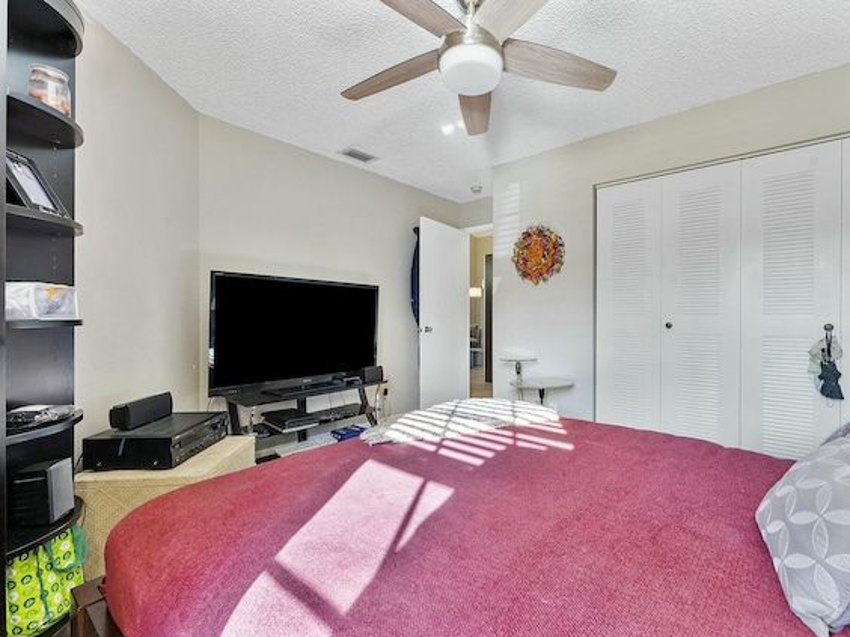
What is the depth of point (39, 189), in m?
1.418
